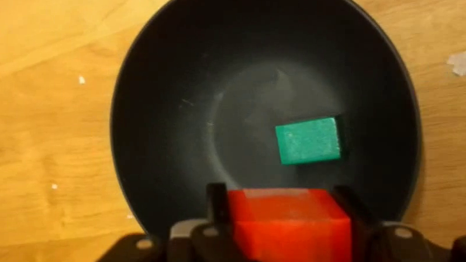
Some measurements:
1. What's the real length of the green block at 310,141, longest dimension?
37mm
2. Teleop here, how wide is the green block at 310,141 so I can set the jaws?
26mm
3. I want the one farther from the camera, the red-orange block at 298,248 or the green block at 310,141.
the green block
